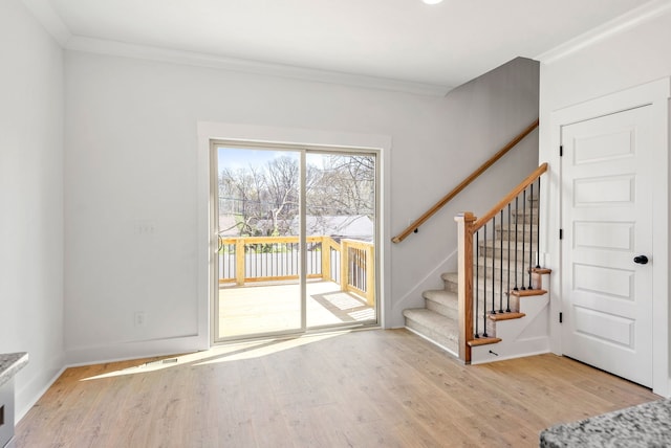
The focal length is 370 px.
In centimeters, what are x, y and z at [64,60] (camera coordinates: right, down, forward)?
(-222, -134, 301)

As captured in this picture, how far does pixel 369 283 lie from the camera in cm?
411

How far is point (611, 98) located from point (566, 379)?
7.06 ft

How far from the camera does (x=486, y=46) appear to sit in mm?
3139

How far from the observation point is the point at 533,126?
4.49 metres

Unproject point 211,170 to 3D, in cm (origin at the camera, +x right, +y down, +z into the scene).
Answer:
(-118, -51, 349)

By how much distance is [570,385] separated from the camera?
2660 millimetres

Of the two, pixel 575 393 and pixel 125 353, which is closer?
pixel 575 393

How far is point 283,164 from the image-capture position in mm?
3744

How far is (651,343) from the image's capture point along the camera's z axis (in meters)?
2.58

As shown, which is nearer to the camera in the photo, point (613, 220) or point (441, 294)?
point (613, 220)

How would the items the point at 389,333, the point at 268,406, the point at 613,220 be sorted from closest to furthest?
the point at 268,406
the point at 613,220
the point at 389,333

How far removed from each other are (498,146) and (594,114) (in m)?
1.50

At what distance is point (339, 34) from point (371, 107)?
3.58 ft

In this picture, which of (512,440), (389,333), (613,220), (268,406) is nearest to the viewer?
(512,440)

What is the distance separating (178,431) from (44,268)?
1.61 meters

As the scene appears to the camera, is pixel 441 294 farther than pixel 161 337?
Yes

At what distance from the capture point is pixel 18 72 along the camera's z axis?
231 centimetres

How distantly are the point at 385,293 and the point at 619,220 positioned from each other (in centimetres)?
215

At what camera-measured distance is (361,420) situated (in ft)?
7.25

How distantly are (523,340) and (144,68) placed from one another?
13.4 ft

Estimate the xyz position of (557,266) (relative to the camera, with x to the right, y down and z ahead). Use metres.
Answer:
(1.95, 0.37, 3.23)

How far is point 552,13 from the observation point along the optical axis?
8.61ft
